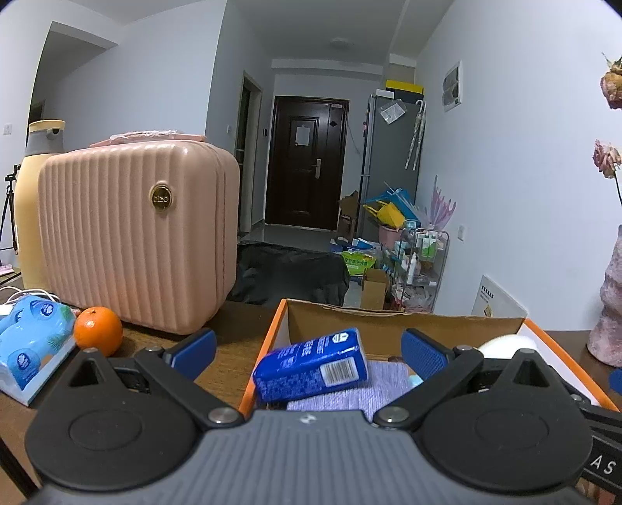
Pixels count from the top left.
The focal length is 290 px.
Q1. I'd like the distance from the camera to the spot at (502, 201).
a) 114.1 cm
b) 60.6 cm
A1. a

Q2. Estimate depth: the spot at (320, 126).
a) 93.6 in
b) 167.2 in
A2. b

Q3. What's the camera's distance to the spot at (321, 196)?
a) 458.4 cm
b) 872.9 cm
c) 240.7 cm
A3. a

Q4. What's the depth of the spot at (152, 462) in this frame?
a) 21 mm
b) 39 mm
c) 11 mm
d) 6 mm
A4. b

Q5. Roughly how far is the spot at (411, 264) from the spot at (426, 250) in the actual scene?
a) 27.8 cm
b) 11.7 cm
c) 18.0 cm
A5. c

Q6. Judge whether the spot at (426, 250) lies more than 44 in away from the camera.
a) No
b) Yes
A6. b

